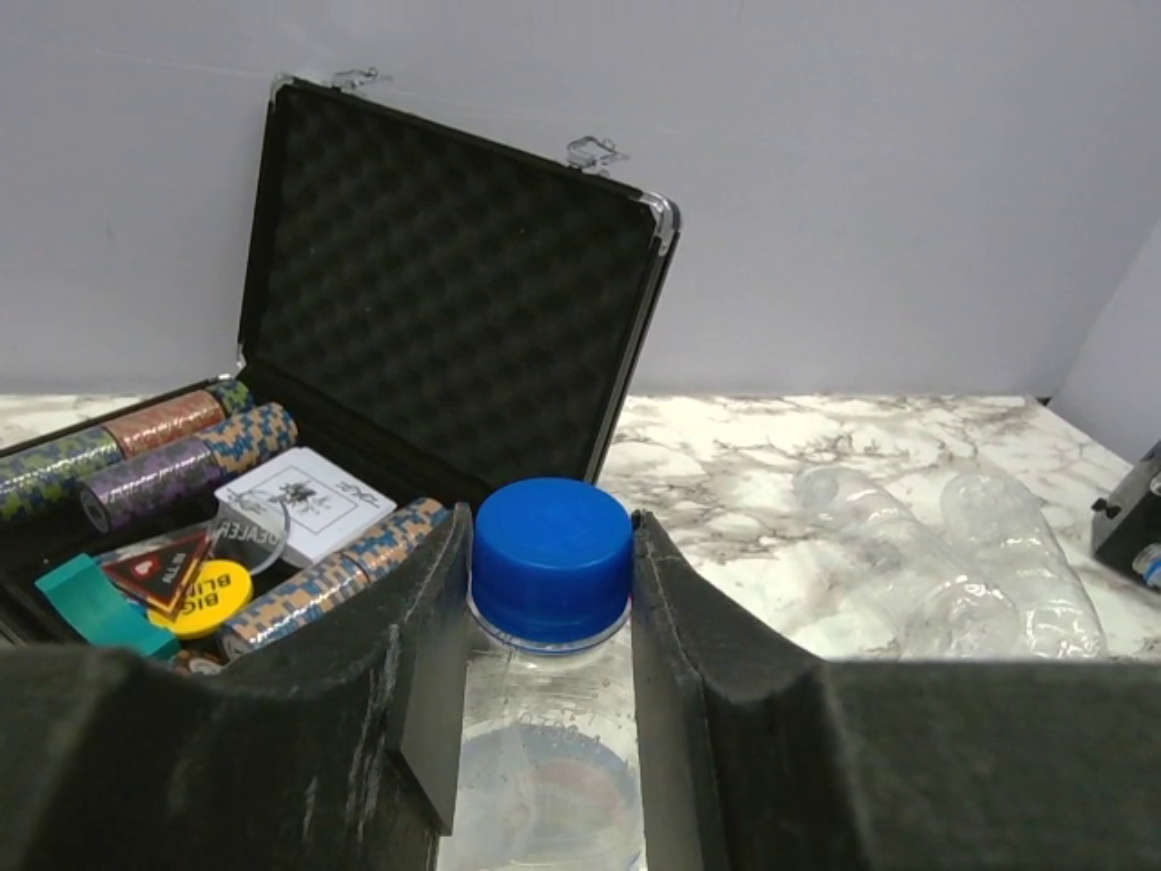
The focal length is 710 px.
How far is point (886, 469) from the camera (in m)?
0.643
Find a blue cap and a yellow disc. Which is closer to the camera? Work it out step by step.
Blue cap: pixel (554, 536), depth ≈ 12.9 cm
Yellow disc: pixel (220, 594), depth ≈ 36.8 cm
Compare the depths: 12.9 < 36.8
Answer: blue cap
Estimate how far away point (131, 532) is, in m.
0.399
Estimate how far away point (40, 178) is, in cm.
46.2
